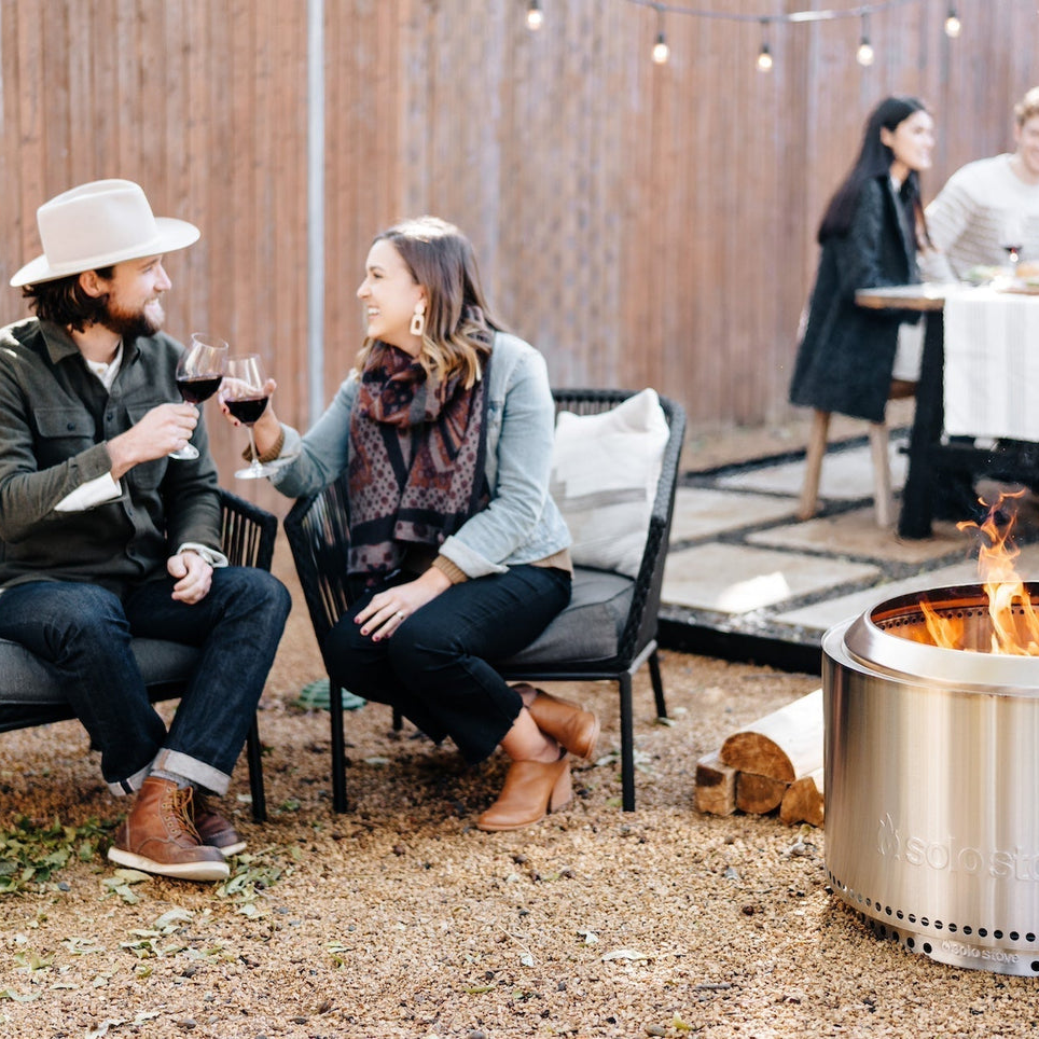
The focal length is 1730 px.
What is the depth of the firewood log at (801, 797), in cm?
330.1
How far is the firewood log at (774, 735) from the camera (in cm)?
337.9
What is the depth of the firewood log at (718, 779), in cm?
340.6
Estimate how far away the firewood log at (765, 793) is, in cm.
339.3
